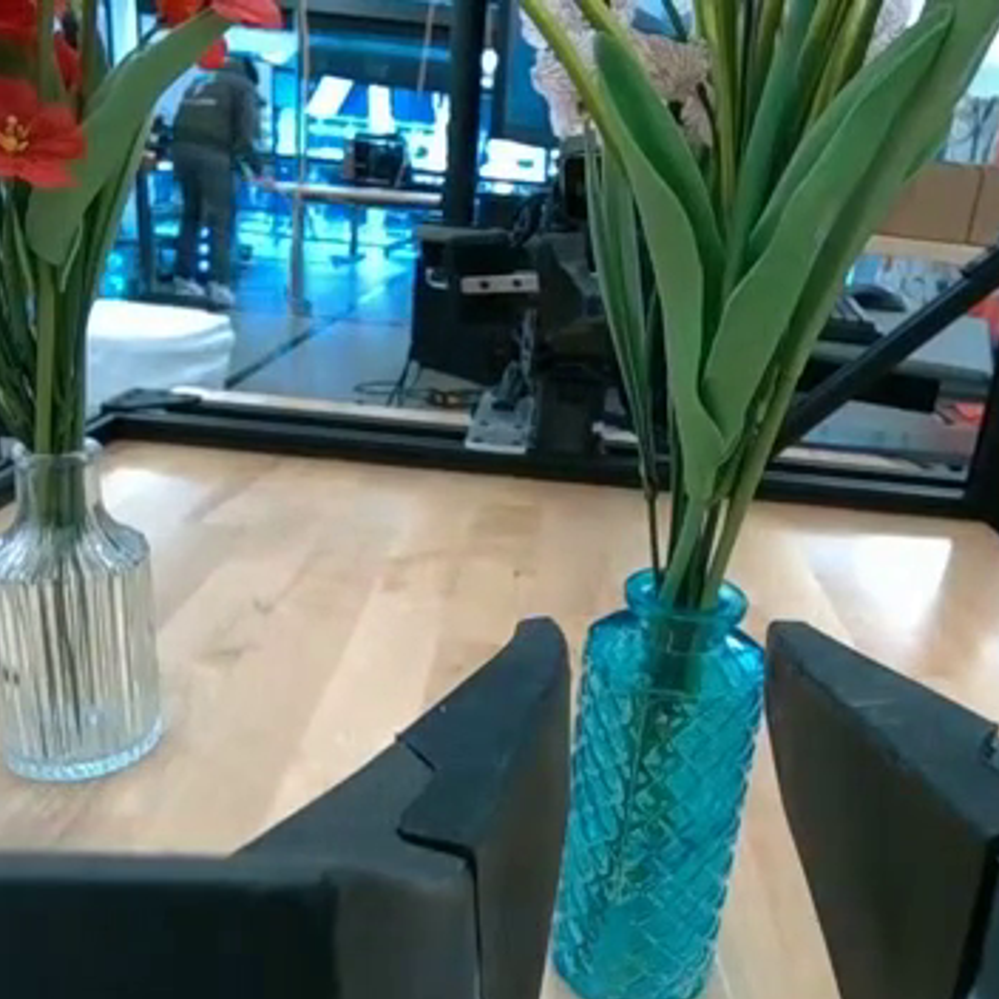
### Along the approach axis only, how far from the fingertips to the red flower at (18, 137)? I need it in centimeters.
17.6

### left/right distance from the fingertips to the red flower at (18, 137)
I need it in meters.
left by 0.169

